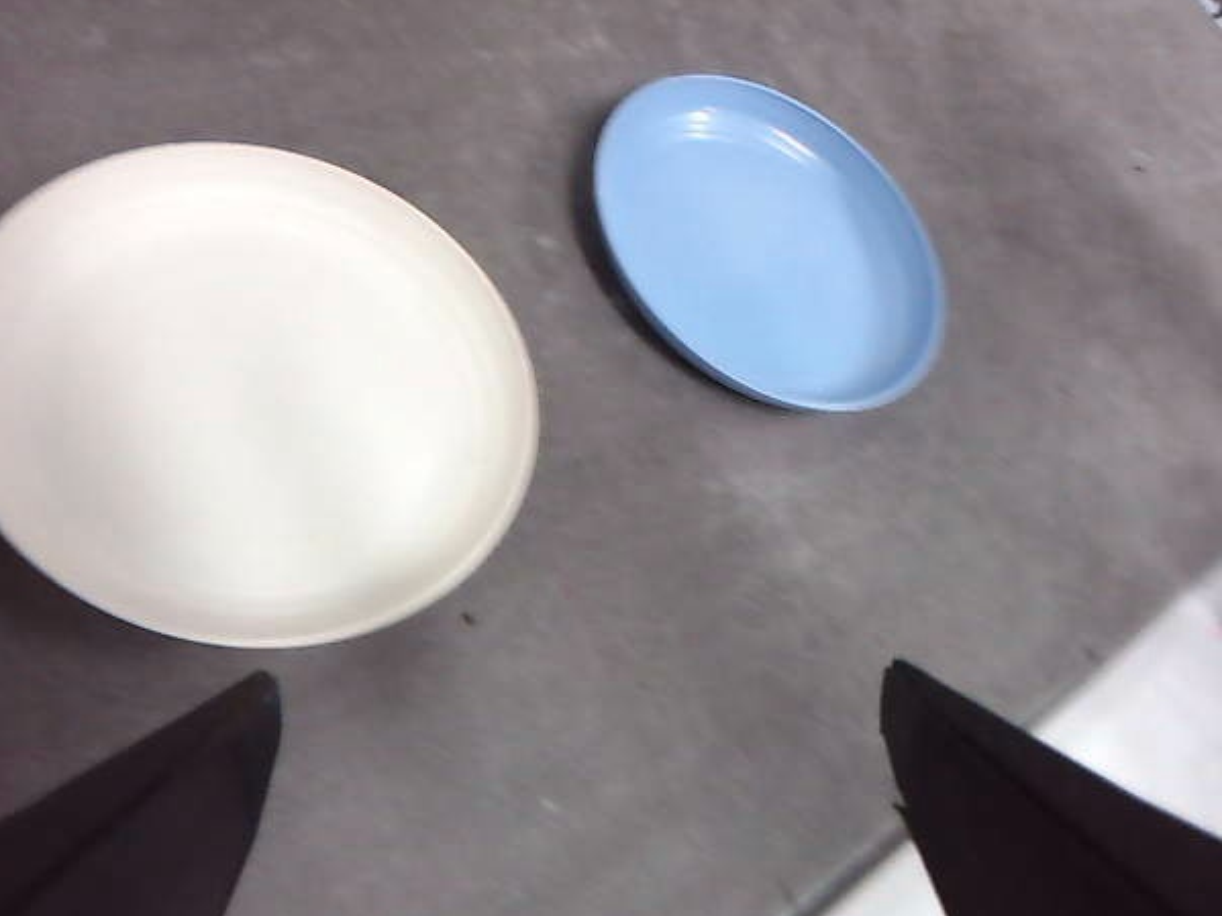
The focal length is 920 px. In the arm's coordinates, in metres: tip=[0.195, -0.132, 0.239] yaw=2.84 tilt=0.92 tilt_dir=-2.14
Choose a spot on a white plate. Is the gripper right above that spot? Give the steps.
White plate: at (235, 392)
Spot straight below the gripper: (362, 878)
Error right in the image ≈ -0.069 m
Error up in the image ≈ 0.165 m
Image right, in the arm's axes = (cos(yaw), sin(yaw)) = (cos(2.84), sin(2.84)) = (-0.955, 0.297)
Image up, in the arm's axes = (-sin(yaw), cos(yaw)) = (-0.297, -0.955)
Move = error right × image right + error up × image up = -0.069 × (-0.955, 0.297) + 0.165 × (-0.297, -0.955) = (0.017, -0.178) m
Goal = tip + move = (0.195, -0.132) + (0.017, -0.178) = (0.212, -0.310) m
Distance to move = √(0.017² + (-0.178)²) = 0.179 m
Lined up (within 0.02 m)? 0.179 ≥ 0.02, so no
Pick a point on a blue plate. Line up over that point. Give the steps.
Blue plate: at (770, 249)
Spot straight below the gripper: (362, 878)
Error right in the image ≈ 0.176 m
Error up in the image ≈ 0.312 m
Image right, in the arm's axes = (cos(yaw), sin(yaw)) = (cos(2.84), sin(2.84)) = (-0.955, 0.297)
Image up, in the arm's axes = (-sin(yaw), cos(yaw)) = (-0.297, -0.955)
Move = error right × image right + error up × image up = 0.176 × (-0.955, 0.297) + 0.312 × (-0.297, -0.955) = (-0.261, -0.246) m
Goal = tip + move = (0.195, -0.132) + (-0.261, -0.246) = (-0.066, -0.378) m
Distance to move = √((-0.261)² + (-0.246)²) = 0.359 m
Lined up already (within 0.02 m)? 0.359 ≥ 0.02, so no
